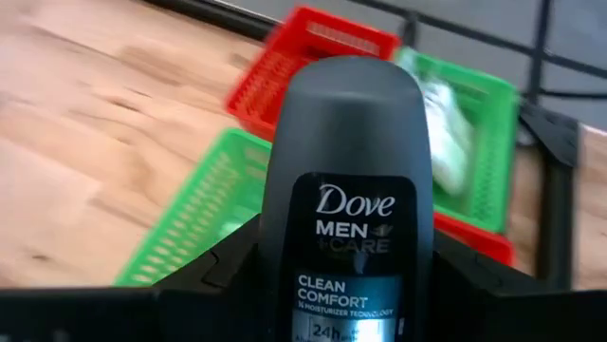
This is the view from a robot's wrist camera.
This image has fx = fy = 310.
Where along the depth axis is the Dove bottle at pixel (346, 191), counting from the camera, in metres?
Somewhere near 0.066 m.
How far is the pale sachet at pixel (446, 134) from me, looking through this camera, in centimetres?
Somewhere near 25.3 cm.
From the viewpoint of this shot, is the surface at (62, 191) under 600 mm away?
yes
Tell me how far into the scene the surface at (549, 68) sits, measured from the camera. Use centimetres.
That's 156.3 cm.
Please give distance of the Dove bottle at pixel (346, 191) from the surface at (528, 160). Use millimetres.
About 329 mm apart.
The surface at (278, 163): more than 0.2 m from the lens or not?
no
